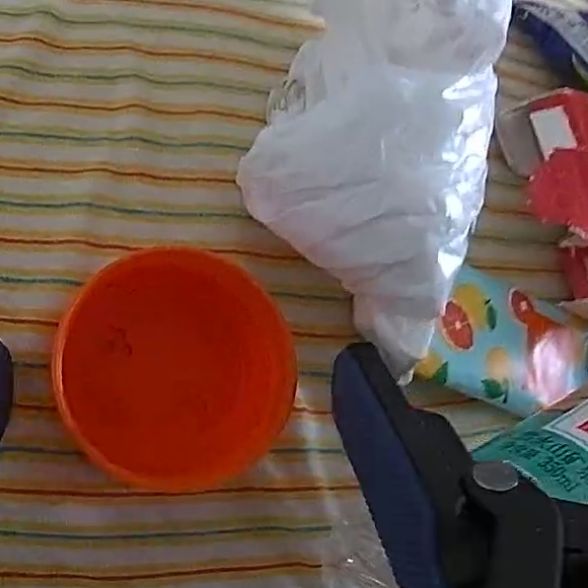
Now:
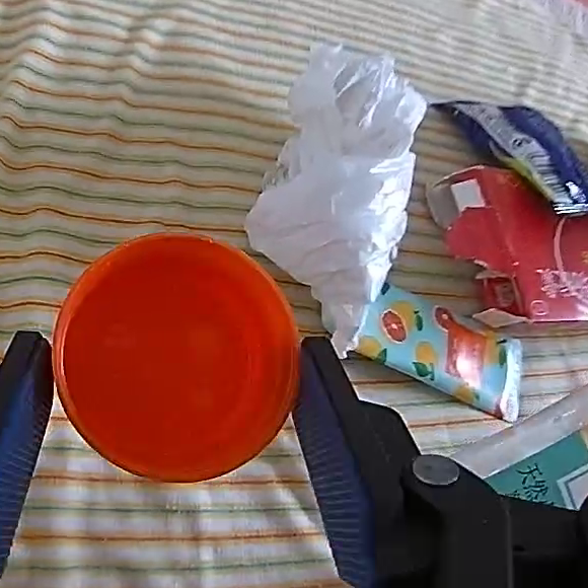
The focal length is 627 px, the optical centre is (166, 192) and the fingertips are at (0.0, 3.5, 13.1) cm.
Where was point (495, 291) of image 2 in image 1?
[584, 265]
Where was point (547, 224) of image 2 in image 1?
out of view
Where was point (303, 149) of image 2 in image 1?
[329, 58]
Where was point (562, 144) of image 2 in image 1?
out of view
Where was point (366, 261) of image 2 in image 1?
[436, 246]
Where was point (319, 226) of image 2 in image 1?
[363, 187]
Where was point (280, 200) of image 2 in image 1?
[296, 139]
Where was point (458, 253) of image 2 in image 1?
[545, 214]
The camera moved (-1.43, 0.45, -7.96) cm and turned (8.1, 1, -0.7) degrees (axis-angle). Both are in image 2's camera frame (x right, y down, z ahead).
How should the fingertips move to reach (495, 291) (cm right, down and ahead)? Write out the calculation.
In image 1: (584, 265)
Lens distortion: too large to triangulate
Depth by eye: about 23.1 cm
Right of the camera: about 13.6 cm
Down from the camera: about 4.1 cm
Offset = (right, down, depth) - fingertips = (13.6, 4.1, 23.1) - (0.0, 3.5, 13.1) = (13.6, 0.6, 10.0) cm
Would the fingertips close on that exact spot? no
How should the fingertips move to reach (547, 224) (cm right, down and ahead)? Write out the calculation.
In image 1: out of view, so can't triangulate
Depth by eye: about 24.4 cm
Right of the camera: about 17.2 cm
Down from the camera: about 1.5 cm
Offset = (right, down, depth) - fingertips = (17.2, 1.5, 24.4) - (0.0, 3.5, 13.1) = (17.2, -2.0, 11.3) cm
Would the fingertips close on that exact spot? no
